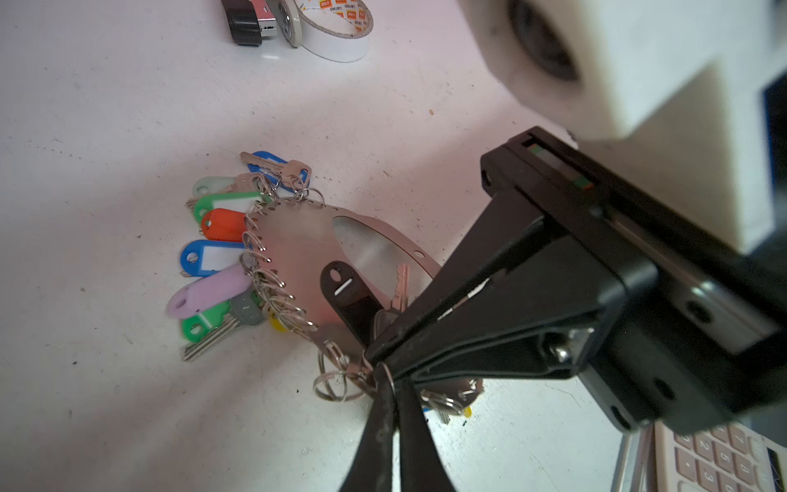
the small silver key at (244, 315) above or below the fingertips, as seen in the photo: above
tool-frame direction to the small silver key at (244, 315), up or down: down
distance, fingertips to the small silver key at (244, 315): 12.1 cm
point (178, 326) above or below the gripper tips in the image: above
